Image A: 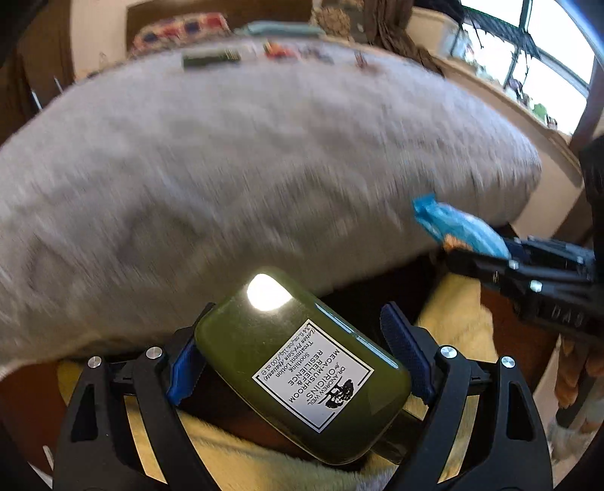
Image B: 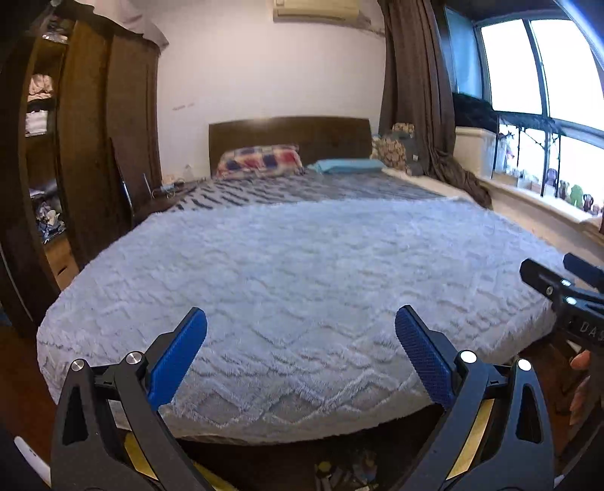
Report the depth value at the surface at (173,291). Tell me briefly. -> Close to 37 centimetres.
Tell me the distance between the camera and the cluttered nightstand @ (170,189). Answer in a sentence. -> The camera is 166 centimetres from the cluttered nightstand @ (170,189).
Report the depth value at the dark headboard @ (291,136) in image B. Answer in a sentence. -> I'd estimate 187 centimetres.
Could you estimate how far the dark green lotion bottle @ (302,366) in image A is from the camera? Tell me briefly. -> Roughly 7 centimetres from the viewpoint.
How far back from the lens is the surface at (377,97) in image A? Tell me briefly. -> 17 centimetres, roughly.
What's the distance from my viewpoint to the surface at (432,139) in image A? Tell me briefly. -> About 17 centimetres.
